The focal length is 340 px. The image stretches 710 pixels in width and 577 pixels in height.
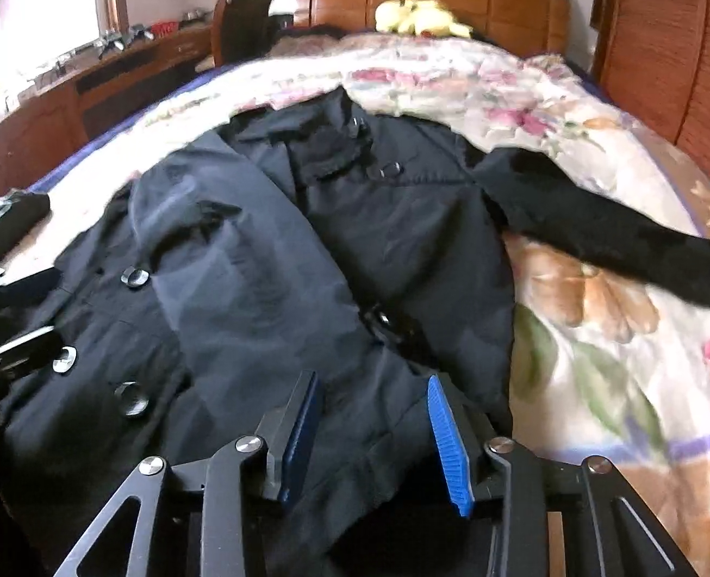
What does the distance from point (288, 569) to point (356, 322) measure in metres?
0.14

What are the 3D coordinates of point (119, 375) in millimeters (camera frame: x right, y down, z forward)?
(-167, 60, 188)

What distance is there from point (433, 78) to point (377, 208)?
0.74 metres

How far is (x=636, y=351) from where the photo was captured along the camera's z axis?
7.88 inches

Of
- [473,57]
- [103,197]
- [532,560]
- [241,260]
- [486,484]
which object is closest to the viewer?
[532,560]

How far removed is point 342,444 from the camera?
14.5 centimetres

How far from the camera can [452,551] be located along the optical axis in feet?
0.40

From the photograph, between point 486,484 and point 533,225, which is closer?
point 486,484

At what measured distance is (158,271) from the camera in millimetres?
268

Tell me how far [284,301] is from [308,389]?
5.03 inches

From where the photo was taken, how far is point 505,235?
0.954 ft

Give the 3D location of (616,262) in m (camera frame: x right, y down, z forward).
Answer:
(0.250, -0.027, 0.251)

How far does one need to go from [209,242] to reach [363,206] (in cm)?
15.2

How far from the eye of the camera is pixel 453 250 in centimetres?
25.7

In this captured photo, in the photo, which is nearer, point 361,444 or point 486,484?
point 486,484

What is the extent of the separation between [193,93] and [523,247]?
1.02 metres

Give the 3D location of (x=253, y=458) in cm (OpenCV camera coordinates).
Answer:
(-2.5, 4.0, 7.0)

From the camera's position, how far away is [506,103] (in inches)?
23.42

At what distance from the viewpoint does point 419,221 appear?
0.28 m

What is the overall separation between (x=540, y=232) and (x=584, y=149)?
319 mm

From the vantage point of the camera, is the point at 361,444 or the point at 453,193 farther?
the point at 453,193

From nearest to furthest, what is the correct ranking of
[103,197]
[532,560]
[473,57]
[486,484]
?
1. [532,560]
2. [486,484]
3. [103,197]
4. [473,57]

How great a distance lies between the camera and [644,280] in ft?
0.81
